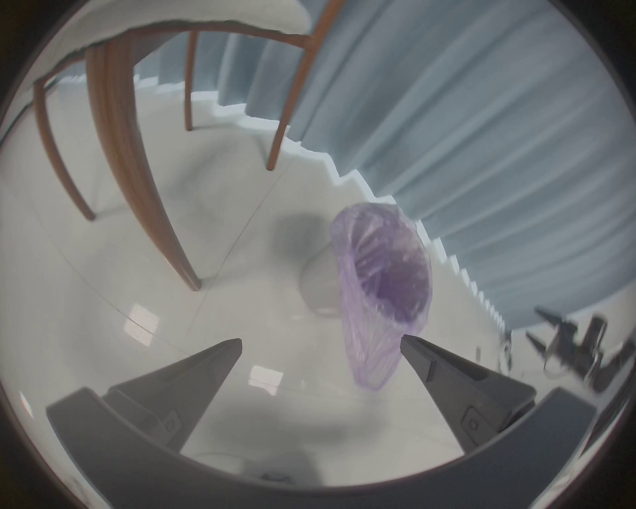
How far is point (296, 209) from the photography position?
526 mm

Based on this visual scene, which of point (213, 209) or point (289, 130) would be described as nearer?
point (213, 209)

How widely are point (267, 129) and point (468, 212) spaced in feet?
3.099

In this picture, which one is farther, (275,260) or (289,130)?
(289,130)

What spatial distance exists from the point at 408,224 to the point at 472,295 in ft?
3.988

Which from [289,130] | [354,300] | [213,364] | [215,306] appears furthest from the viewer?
[289,130]

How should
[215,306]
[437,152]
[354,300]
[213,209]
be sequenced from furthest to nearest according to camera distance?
1. [437,152]
2. [213,209]
3. [215,306]
4. [354,300]

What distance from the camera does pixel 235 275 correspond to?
38.0cm

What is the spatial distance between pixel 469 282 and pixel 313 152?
4.428ft

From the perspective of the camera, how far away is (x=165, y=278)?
0.988ft

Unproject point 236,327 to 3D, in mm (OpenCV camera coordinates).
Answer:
(-179, 161, 343)

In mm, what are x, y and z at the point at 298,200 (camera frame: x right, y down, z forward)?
(-61, -176, 540)

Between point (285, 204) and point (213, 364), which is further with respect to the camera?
point (285, 204)

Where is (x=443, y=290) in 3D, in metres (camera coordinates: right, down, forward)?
(0.681, 0.189, 0.786)

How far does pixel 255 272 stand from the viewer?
40.5 cm

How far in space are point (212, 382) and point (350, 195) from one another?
2.314ft

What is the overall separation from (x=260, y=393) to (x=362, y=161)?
0.829m

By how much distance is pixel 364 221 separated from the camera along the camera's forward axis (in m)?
0.299

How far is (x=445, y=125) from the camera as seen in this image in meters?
0.385

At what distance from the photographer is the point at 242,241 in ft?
1.360

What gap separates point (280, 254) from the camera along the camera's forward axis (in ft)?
1.477

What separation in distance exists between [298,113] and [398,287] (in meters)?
0.618

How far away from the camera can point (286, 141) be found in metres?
0.612
